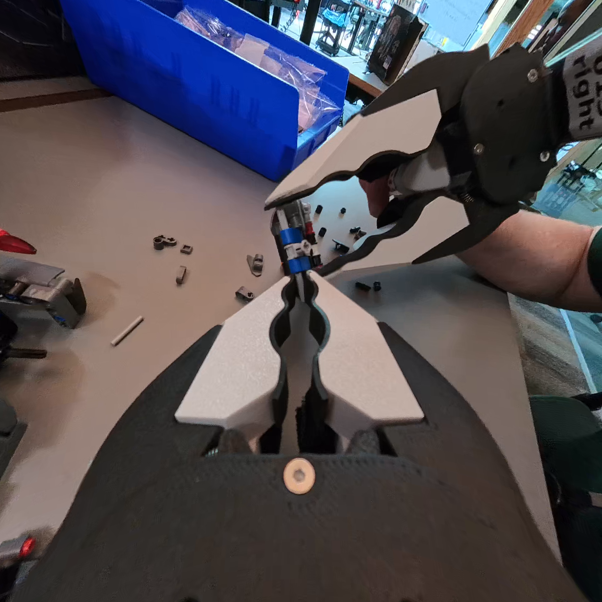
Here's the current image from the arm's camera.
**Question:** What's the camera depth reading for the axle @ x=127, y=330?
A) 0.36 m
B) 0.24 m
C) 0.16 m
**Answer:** C

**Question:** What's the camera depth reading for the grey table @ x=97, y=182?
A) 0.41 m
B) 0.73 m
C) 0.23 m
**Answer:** C

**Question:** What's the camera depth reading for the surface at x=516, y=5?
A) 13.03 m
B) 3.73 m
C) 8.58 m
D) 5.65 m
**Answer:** B

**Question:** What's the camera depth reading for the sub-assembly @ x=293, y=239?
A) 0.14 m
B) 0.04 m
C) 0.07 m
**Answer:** A

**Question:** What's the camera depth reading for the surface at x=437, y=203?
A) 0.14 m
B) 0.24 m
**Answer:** A

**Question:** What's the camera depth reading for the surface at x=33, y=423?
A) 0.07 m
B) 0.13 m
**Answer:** B

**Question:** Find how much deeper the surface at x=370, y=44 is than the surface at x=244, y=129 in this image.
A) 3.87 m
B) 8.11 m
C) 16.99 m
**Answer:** A

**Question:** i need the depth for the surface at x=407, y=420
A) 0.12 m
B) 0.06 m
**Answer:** B

